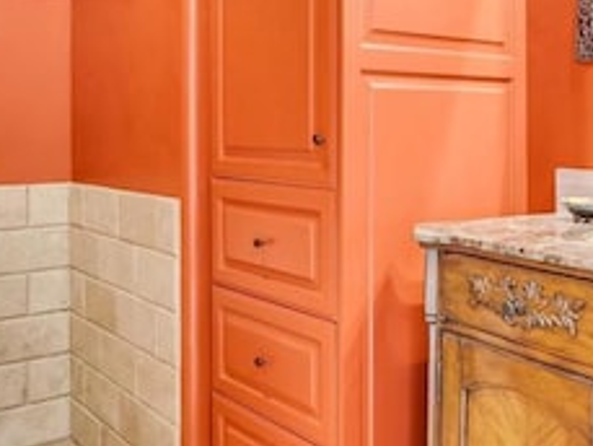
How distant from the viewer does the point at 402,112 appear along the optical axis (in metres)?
1.79

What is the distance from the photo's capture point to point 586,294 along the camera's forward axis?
51.8 inches

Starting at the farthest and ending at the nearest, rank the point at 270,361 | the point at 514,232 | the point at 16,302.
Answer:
the point at 16,302
the point at 270,361
the point at 514,232

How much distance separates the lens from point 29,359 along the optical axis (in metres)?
3.00

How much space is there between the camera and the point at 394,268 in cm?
183

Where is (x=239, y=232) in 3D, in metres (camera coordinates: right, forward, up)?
(-0.15, 2.12, -0.02)

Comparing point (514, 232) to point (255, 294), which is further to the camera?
point (255, 294)

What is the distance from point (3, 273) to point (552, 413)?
2159 millimetres

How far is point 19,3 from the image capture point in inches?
113

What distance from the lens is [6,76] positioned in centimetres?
289

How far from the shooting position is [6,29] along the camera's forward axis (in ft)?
9.41

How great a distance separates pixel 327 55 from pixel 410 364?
76cm

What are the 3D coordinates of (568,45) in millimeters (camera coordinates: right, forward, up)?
(713, 1937, 467)

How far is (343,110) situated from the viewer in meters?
1.71

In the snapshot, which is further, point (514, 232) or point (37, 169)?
point (37, 169)

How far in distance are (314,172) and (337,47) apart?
0.30 meters

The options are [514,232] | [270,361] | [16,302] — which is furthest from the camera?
[16,302]

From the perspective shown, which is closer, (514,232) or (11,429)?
(514,232)

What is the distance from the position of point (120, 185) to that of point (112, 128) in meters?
0.21

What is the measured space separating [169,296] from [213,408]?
346 millimetres

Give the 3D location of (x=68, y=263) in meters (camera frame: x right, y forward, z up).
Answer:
(-0.87, 3.06, -0.14)

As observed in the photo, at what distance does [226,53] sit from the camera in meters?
2.09

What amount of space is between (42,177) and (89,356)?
0.69 m
